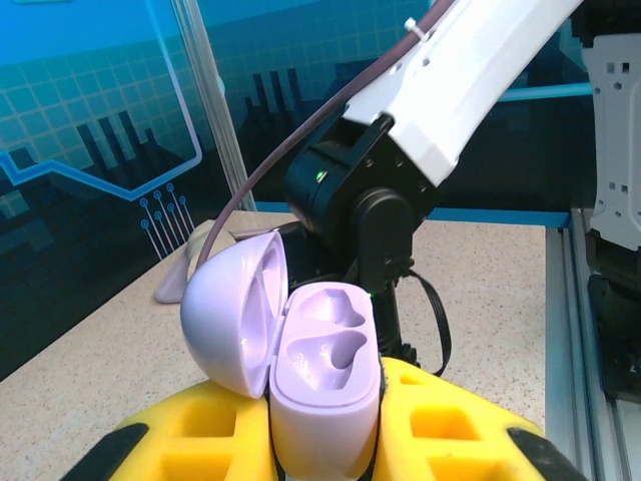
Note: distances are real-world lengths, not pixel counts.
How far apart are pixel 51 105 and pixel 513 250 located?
0.774 metres

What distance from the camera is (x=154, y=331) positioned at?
610 mm

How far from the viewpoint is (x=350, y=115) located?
224mm

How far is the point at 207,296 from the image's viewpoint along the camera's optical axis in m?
0.066

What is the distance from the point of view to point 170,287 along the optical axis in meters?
0.709

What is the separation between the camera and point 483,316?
0.507m

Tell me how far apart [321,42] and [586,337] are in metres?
0.649

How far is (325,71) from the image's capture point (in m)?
0.769

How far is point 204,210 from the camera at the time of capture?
925mm

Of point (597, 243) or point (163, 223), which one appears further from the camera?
point (163, 223)

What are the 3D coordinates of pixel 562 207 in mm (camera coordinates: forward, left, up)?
(702, -440, 58)

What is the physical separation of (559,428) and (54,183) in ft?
2.497

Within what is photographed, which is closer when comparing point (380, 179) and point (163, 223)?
point (380, 179)

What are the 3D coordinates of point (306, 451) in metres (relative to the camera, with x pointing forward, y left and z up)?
(0.064, 0.002, -0.035)

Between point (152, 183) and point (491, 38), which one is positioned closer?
point (491, 38)

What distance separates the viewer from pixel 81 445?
0.448 metres

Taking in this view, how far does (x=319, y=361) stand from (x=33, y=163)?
0.704 metres

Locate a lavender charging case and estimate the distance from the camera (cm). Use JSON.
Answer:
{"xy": [323, 372], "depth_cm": 7.4}
